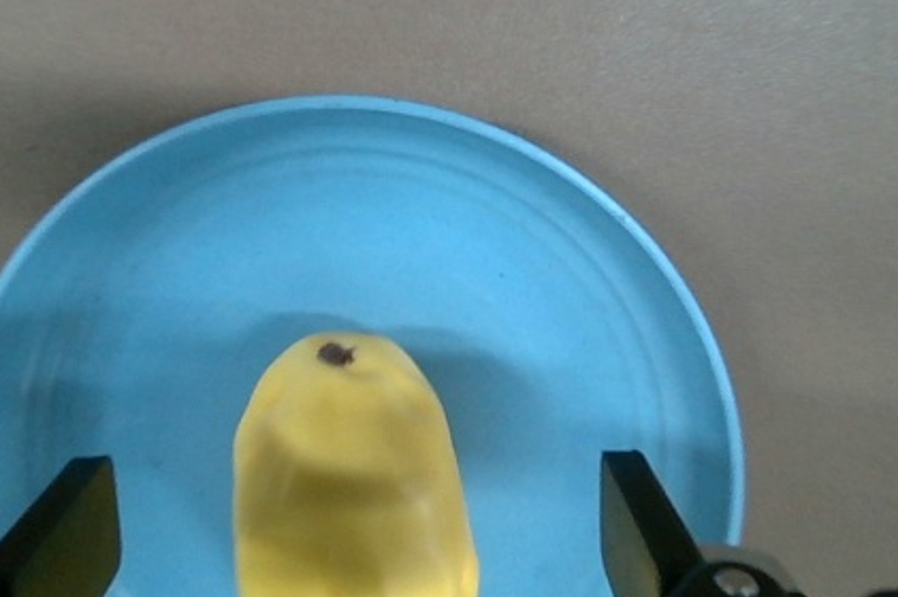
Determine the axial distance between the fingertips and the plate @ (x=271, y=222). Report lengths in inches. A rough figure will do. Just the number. 2
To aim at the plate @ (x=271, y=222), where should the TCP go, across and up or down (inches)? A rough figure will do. left by 1 and up by 2
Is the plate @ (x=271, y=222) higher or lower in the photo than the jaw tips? higher
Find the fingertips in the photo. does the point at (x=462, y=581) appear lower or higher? lower
